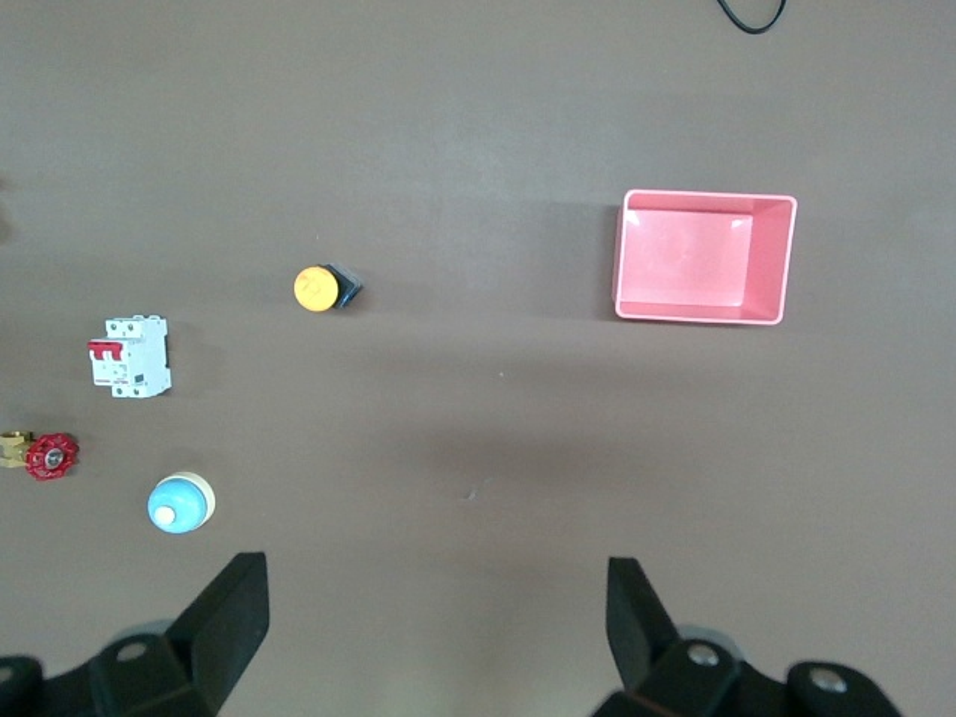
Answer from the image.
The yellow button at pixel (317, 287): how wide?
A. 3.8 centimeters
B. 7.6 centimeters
A.
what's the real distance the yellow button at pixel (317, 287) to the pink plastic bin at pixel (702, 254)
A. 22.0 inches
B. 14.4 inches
B.
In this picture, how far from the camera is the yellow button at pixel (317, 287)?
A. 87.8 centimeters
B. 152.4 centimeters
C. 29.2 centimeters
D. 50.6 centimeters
D.
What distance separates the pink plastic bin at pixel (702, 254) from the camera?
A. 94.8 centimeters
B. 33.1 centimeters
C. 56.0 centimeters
C.
